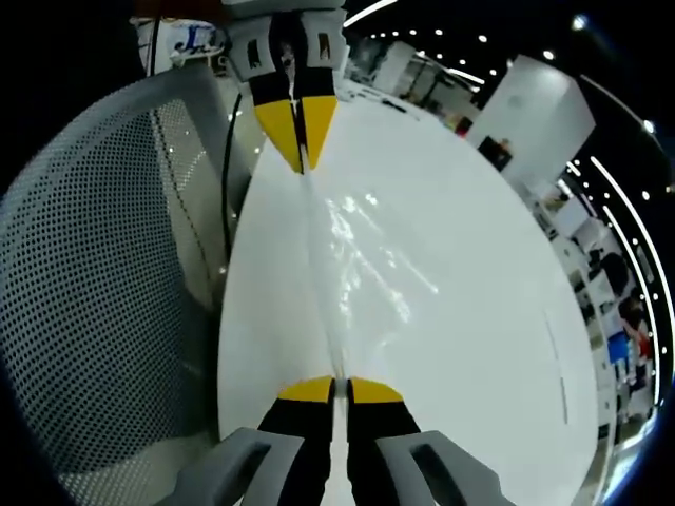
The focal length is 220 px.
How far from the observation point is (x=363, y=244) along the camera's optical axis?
245 millimetres

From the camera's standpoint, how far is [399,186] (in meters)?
0.35

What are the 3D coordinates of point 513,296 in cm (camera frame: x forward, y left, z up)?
(30.6, -30.9, -5.0)

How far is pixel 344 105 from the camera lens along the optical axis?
23.23 inches

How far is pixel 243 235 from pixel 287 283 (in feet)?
0.22

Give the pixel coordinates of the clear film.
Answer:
(348, 253)

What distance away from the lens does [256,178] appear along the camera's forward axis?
0.25 metres

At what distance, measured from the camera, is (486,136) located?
1792 millimetres

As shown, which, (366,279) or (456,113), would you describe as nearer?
(366,279)

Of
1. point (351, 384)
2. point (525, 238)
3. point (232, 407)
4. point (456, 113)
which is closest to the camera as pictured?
point (351, 384)

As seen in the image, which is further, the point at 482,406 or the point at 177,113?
the point at 482,406

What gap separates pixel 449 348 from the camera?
20.5 cm

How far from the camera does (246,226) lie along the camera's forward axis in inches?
8.15

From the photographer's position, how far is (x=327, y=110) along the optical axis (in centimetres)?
10.6

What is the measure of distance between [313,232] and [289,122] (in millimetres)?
134

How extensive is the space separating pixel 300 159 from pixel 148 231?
12.9 cm

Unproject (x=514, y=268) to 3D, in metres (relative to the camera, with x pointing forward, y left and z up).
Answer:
(0.366, -0.370, 0.001)

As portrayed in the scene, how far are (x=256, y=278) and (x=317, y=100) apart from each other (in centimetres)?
14.4
